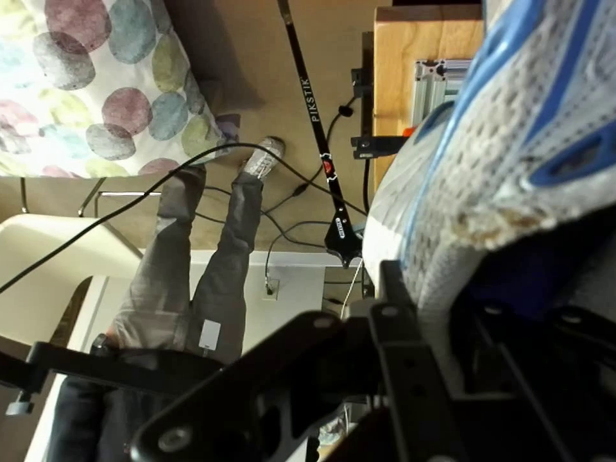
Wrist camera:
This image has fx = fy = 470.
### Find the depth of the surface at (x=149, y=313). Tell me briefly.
About 1.44 metres.

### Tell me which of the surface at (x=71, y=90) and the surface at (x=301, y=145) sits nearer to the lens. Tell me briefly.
The surface at (x=71, y=90), by the look of it.

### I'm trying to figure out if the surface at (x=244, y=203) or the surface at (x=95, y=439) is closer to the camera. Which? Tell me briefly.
The surface at (x=95, y=439).

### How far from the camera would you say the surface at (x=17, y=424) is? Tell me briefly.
Estimated at 2.83 metres.

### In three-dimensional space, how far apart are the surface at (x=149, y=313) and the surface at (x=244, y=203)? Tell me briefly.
Best guess: 0.58 metres.

